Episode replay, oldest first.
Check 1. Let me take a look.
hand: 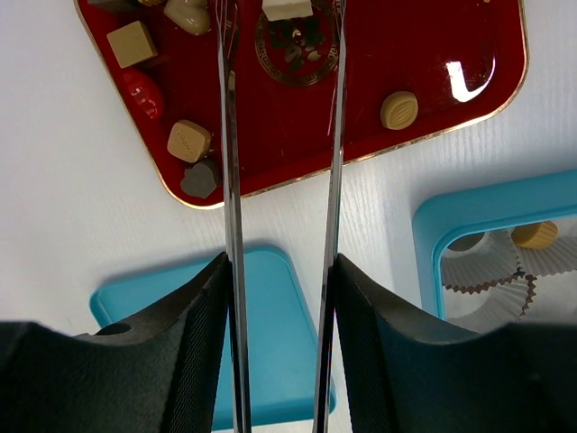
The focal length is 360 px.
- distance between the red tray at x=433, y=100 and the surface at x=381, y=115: 3cm
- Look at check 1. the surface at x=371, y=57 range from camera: 22cm
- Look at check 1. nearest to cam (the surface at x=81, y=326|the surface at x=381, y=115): the surface at x=381, y=115
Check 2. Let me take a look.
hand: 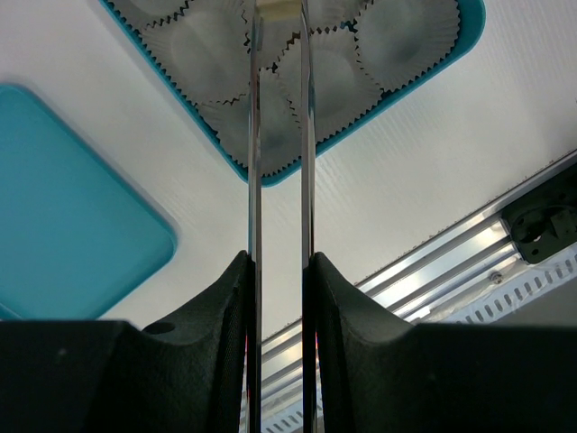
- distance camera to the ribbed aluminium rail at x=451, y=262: 34cm
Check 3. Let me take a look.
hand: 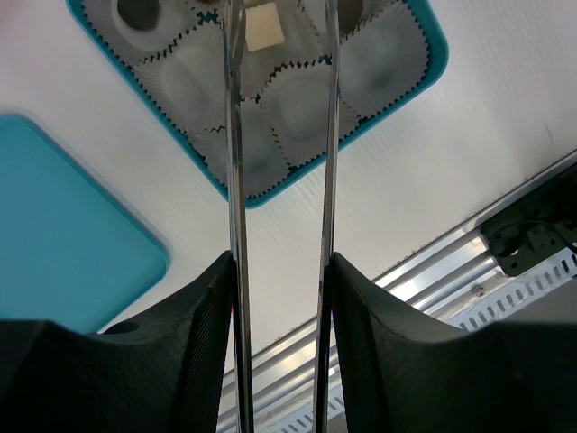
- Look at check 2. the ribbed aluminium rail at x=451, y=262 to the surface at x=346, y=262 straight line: 10cm
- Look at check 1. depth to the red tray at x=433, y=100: 23cm
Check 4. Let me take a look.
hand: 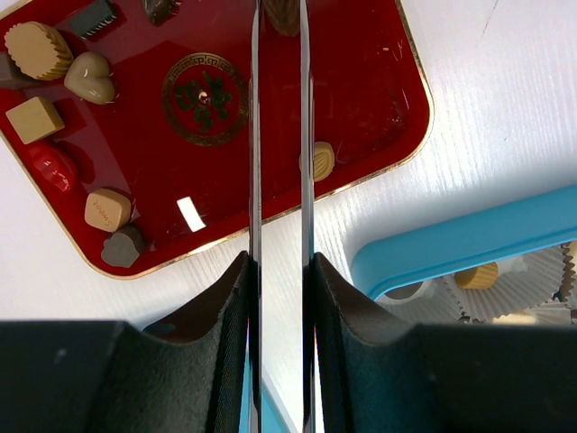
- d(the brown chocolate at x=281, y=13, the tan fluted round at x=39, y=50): 14cm
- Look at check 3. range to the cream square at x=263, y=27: 25cm
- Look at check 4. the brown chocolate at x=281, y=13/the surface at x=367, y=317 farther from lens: the brown chocolate at x=281, y=13
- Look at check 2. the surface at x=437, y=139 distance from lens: 29cm
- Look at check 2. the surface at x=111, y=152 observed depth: 28cm
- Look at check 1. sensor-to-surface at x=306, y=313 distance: 30cm
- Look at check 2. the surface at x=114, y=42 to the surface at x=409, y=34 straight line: 22cm
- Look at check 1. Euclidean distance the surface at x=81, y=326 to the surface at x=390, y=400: 35cm
